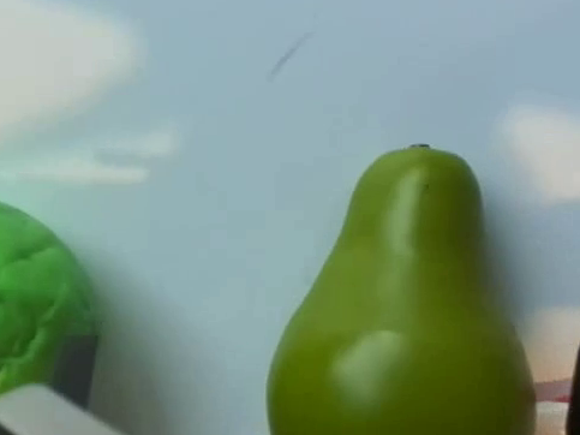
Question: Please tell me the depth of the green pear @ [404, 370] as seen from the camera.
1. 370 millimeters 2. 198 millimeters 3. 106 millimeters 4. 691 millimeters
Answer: 2. 198 millimeters

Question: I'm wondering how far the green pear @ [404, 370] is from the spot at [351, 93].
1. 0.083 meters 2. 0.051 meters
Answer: 1. 0.083 meters

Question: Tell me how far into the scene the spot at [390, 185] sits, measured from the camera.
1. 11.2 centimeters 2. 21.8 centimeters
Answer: 2. 21.8 centimeters

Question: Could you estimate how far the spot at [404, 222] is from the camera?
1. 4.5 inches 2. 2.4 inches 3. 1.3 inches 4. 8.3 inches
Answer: 4. 8.3 inches

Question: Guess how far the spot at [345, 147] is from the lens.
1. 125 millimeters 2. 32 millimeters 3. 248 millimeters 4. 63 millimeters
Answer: 3. 248 millimeters

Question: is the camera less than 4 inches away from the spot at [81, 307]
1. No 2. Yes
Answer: 1. No

